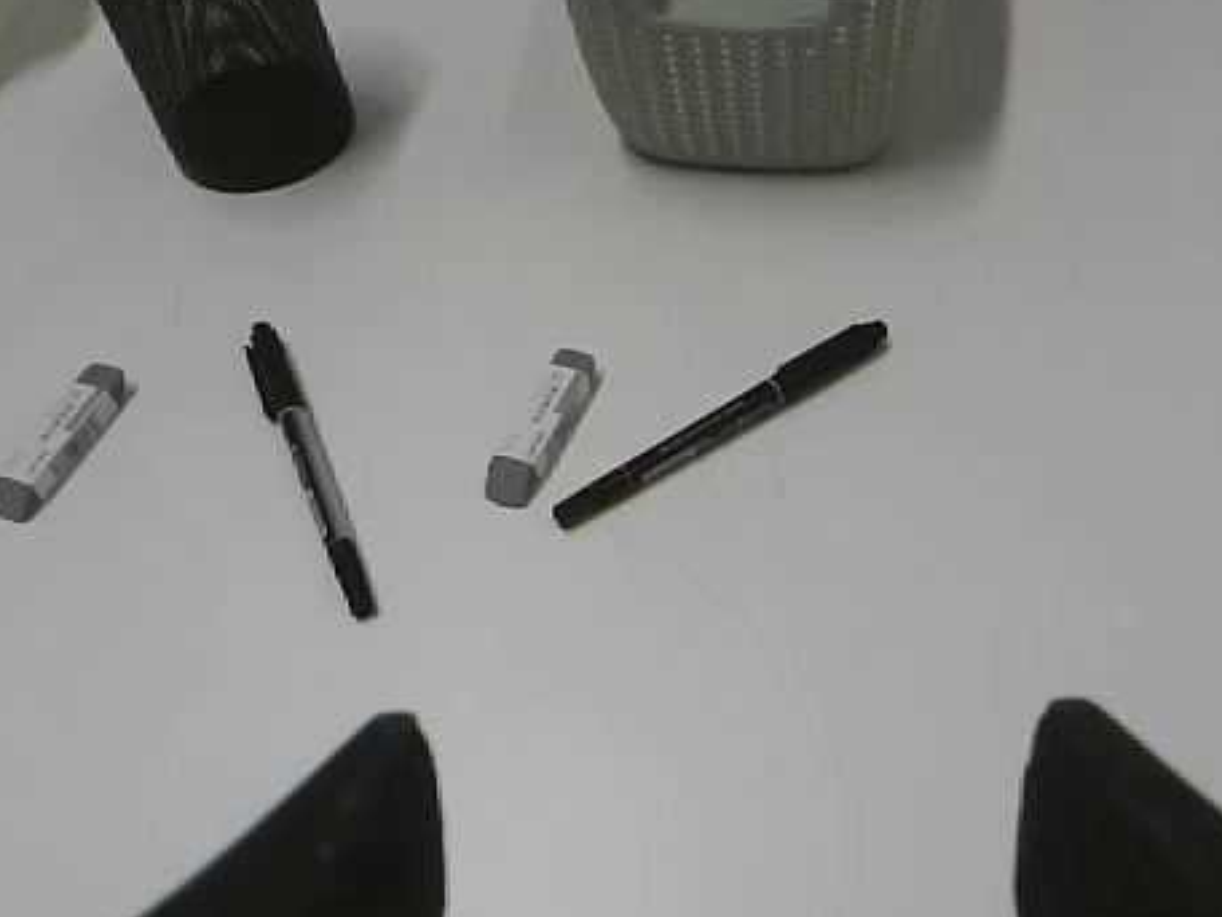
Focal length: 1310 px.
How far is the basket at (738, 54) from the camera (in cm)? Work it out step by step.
True span ≈ 12.8 cm
Edge pixels: (585, 54), (925, 54)
Span in pixels = 925 - 585 = 340 px
Distance from the camera = focal length × true span / span in pixels = 1310 × 12.8 / 340 = 49.3 cm
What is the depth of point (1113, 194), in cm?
51.1
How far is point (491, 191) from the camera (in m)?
0.534
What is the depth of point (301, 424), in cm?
45.2
